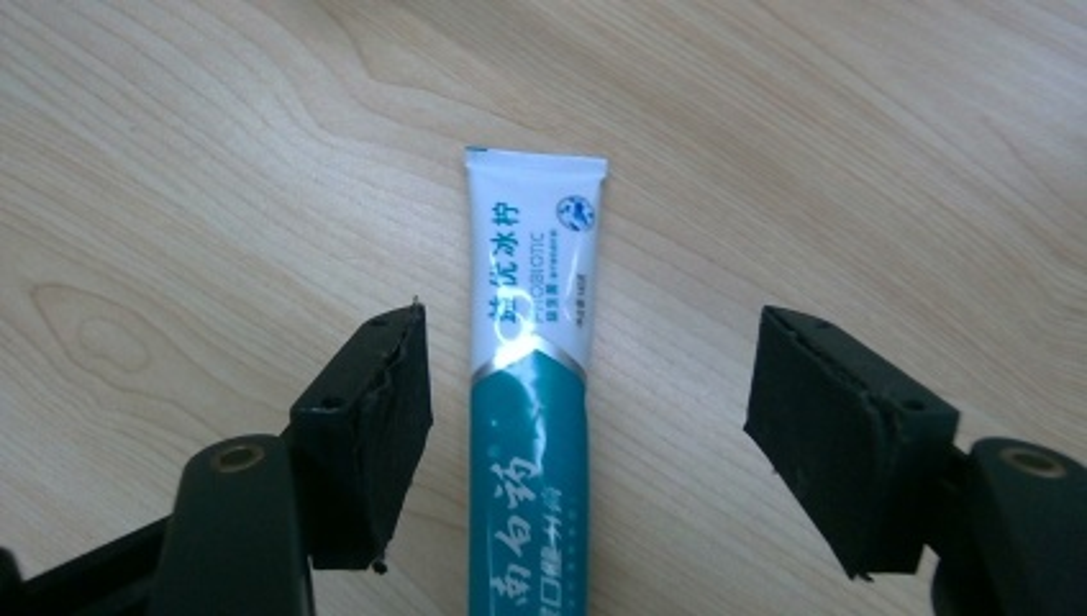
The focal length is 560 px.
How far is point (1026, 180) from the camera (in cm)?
19.4
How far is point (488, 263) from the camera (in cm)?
16.7
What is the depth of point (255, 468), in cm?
6.4
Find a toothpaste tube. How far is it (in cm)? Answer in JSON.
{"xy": [534, 191], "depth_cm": 17.5}
